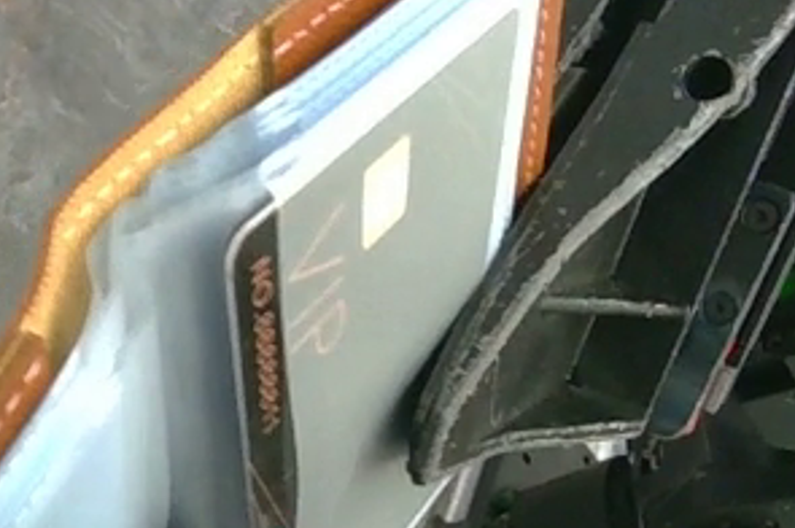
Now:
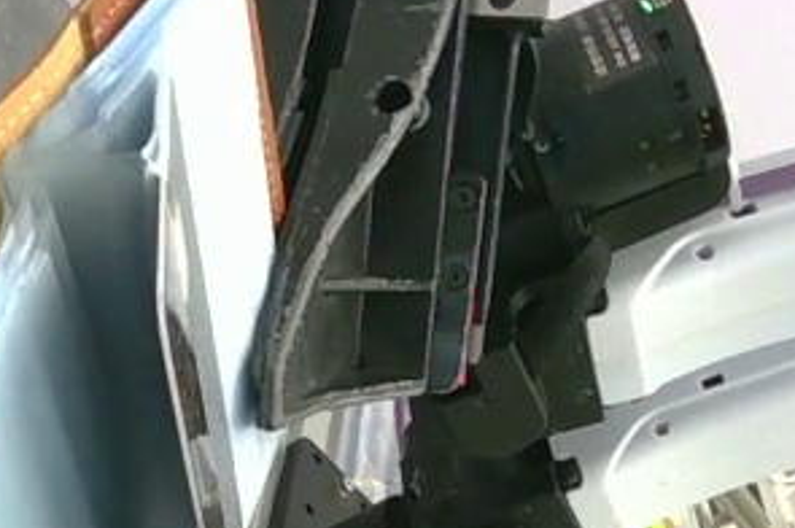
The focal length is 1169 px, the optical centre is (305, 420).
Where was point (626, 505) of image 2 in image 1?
out of view
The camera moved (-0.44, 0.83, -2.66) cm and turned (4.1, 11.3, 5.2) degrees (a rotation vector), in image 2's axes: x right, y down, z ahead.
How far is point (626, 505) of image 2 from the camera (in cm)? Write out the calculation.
Same point in image 1: out of view, so can't triangulate
Estimated depth ≈ 44.7 cm
